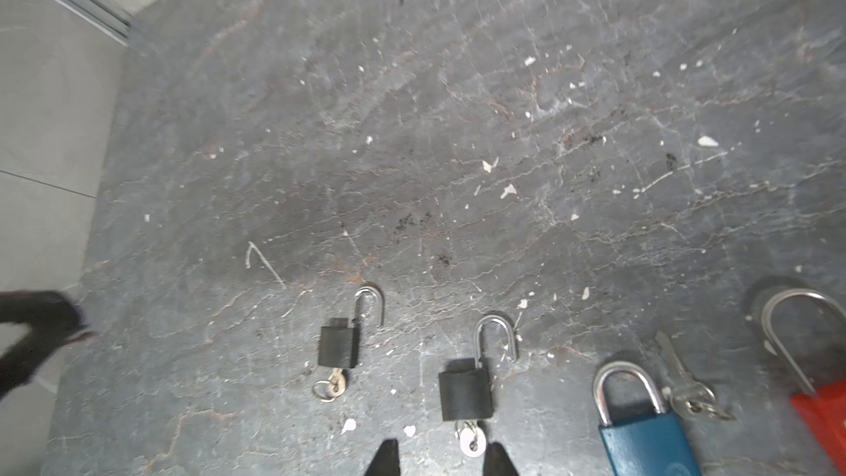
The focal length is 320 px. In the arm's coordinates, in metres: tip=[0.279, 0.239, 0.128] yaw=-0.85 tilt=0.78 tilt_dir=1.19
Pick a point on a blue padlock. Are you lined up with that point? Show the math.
Blue padlock: pixel (655, 468)
Where the gripper would land if lowered vertically: (515, 396)
Gap right in the picture ~ 0.070 m
Gap up in the picture ~ -0.027 m
Picture right, in the arm's axes = (cos(yaw), sin(yaw)) = (cos(-0.85), sin(-0.85)) = (0.660, -0.751)
Picture up, in the arm's axes = (-sin(yaw), cos(yaw)) = (0.751, 0.660)
Move = gap right * picture right + gap up * picture up = 0.070 * (0.660, -0.751) + (-0.027) * (0.751, 0.660) = (0.026, -0.070) m
Goal = tip + move = (0.279, 0.239) + (0.026, -0.070) = (0.305, 0.169) m
Length of the move = sqrt(0.026**2 + (-0.070)**2) = 0.075 m
Lined up (within 0.02 m)? 0.075 >= 0.02, so no
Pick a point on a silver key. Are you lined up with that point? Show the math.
Silver key: pixel (690, 396)
Where the gripper would land if lowered vertically: (515, 396)
Gap right in the picture ~ 0.090 m
Gap up in the picture ~ 0.004 m
Picture right, in the arm's axes = (cos(yaw), sin(yaw)) = (cos(-0.85), sin(-0.85)) = (0.660, -0.751)
Picture up, in the arm's axes = (-sin(yaw), cos(yaw)) = (0.751, 0.660)
Move = gap right * picture right + gap up * picture up = 0.090 * (0.660, -0.751) + 0.004 * (0.751, 0.660) = (0.062, -0.065) m
Goal = tip + move = (0.279, 0.239) + (0.062, -0.065) = (0.341, 0.174) m
Length of the move = sqrt(0.062**2 + (-0.065)**2) = 0.090 m
Lined up (within 0.02 m)? 0.090 >= 0.02, so no
